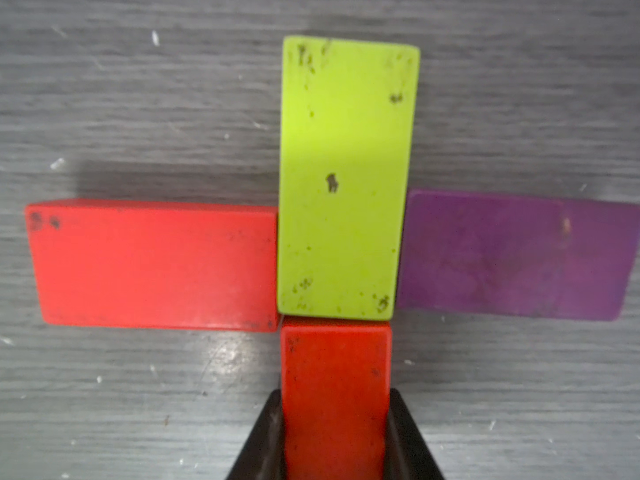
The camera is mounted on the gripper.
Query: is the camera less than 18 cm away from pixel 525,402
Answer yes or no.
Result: Yes.
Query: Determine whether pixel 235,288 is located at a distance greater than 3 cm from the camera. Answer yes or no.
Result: Yes.
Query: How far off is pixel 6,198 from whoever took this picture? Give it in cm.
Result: Roughly 8.9 cm.
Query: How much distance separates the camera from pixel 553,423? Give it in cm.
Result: Roughly 9.3 cm.
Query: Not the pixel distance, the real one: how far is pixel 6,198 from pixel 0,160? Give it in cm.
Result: Roughly 1.0 cm.
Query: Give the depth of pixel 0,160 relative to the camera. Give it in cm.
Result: Roughly 8.7 cm.
